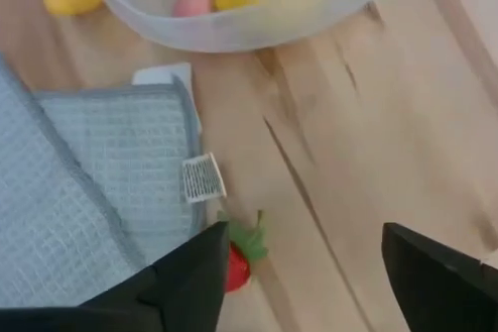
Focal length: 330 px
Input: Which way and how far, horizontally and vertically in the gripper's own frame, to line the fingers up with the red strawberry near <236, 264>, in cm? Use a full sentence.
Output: It's 3.4 cm to the left and 3.8 cm down in the gripper's frame.
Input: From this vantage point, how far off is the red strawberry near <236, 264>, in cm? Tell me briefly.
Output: 15.9 cm, roughly.
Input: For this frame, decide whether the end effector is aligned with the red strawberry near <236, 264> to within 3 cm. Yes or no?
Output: No
